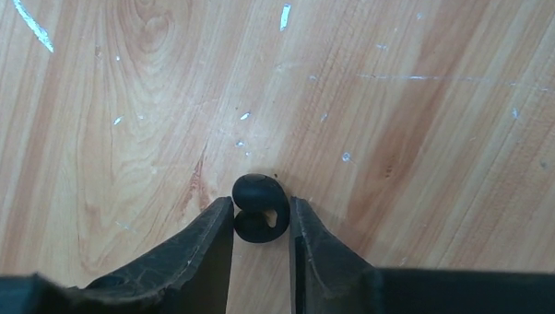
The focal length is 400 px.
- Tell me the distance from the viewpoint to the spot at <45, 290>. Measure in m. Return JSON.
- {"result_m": 0.036}
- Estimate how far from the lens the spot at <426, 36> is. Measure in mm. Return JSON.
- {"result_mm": 131}
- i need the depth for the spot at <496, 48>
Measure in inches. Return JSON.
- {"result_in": 5.0}
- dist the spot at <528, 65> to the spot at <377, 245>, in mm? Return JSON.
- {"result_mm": 78}
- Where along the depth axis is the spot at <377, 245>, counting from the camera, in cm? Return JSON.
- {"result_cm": 14.8}
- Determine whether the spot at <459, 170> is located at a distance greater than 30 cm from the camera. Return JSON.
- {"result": false}
